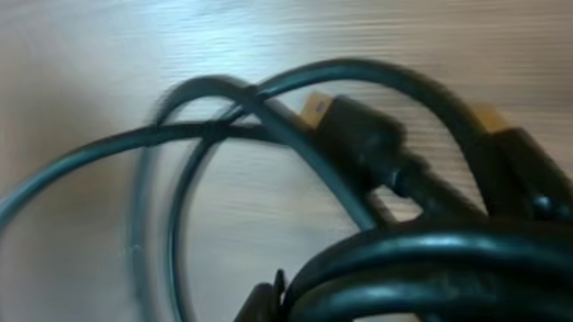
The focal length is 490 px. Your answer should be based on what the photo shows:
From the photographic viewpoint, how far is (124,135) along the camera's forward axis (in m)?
0.256

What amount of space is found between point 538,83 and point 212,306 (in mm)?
181

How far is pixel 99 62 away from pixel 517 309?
242mm

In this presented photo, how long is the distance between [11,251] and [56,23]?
0.158 m

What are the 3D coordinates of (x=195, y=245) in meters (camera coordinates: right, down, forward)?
(-0.045, 0.042, 0.249)

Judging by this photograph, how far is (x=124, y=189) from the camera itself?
0.267m

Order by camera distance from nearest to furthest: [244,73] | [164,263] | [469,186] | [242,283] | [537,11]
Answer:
[537,11]
[469,186]
[244,73]
[242,283]
[164,263]

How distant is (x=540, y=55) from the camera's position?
16.0cm

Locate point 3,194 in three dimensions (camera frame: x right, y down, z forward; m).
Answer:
(-0.183, 0.021, 0.323)

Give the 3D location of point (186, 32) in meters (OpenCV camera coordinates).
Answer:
(-0.047, -0.061, 0.229)

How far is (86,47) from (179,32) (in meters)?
0.065

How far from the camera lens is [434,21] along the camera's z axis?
0.571 feet

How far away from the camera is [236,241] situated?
9.30 inches

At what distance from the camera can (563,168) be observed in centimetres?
16.3

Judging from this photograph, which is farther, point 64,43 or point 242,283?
point 64,43

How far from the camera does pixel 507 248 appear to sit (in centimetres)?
7.4

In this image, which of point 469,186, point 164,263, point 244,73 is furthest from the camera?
point 164,263

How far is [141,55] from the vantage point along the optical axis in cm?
24.5

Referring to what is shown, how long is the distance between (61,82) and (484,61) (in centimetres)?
22.6

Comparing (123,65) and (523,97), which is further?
(123,65)

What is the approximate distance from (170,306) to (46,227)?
0.102 m

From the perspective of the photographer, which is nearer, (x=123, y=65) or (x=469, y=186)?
(x=469, y=186)

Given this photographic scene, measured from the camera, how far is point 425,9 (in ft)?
0.574
